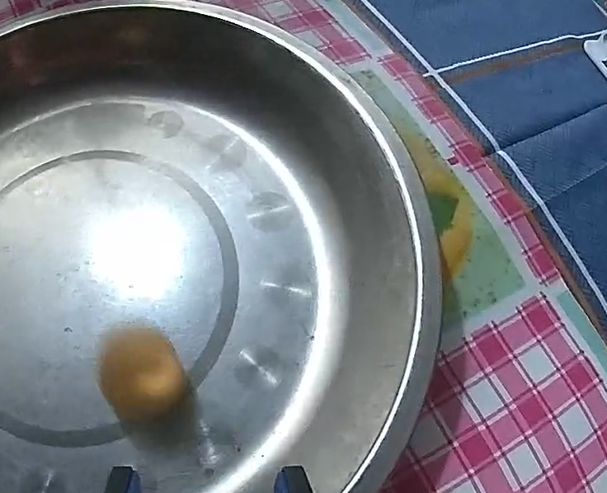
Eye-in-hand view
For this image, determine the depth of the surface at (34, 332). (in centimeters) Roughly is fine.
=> Looks like 16cm.
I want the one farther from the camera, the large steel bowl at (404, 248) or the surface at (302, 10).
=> The farther one is the surface at (302, 10).
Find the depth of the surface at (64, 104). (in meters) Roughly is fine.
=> The surface at (64, 104) sits about 0.19m away.
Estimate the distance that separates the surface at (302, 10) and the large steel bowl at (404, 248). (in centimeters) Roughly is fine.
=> 15cm or so.
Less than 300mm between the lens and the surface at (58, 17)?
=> yes
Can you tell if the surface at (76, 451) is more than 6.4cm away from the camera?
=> yes
